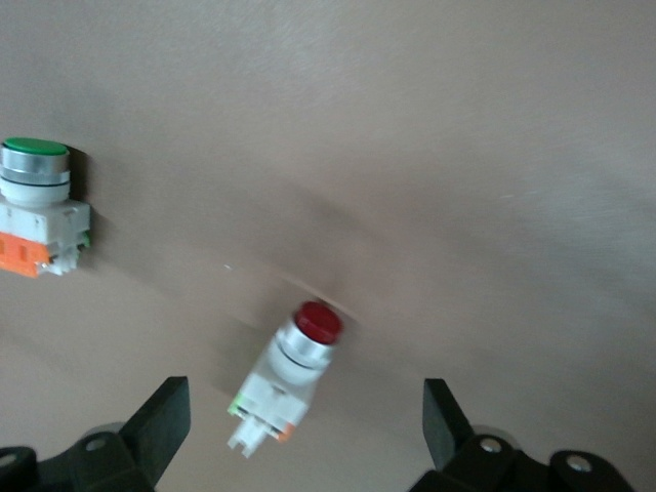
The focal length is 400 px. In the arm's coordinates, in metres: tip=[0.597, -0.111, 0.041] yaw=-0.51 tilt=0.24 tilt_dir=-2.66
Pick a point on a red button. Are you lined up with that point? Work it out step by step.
Red button: at (291, 369)
Spot straight below the gripper: (315, 368)
Offset right in the picture ≈ -0.011 m
Offset up in the picture ≈ -0.001 m
Picture right, in the arm's axes = (cos(yaw), sin(yaw)) = (cos(-0.51), sin(-0.51)) = (0.873, -0.488)
Picture up, in the arm's axes = (-sin(yaw), cos(yaw)) = (0.488, 0.873)
Move = offset right · picture right + offset up · picture up = -0.011 · (0.873, -0.488) + (-0.001) · (0.488, 0.873) = (-0.010, 0.004) m
New position = tip + move = (0.597, -0.111) + (-0.010, 0.004) = (0.587, -0.107) m
Distance to move = √((-0.010)² + 0.004²) = 0.011 m
Lined up (within 0.02 m)? 0.011 < 0.02, so yes
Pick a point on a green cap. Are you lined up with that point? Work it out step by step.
Green cap: at (36, 147)
Spot straight below the gripper: (315, 368)
Offset right in the picture ≈ -0.131 m
Offset up in the picture ≈ 0.103 m
Picture right, in the arm's axes = (cos(yaw), sin(yaw)) = (cos(-0.51), sin(-0.51)) = (0.873, -0.488)
Picture up, in the arm's axes = (-sin(yaw), cos(yaw)) = (0.488, 0.873)
Move = offset right · picture right + offset up · picture up = -0.131 · (0.873, -0.488) + 0.103 · (0.488, 0.873) = (-0.064, 0.154) m
New position = tip + move = (0.597, -0.111) + (-0.064, 0.154) = (0.533, 0.043) m
Distance to move = √((-0.064)² + 0.154²) = 0.167 m
Lined up (within 0.02 m)? 0.167 ≥ 0.02, so no
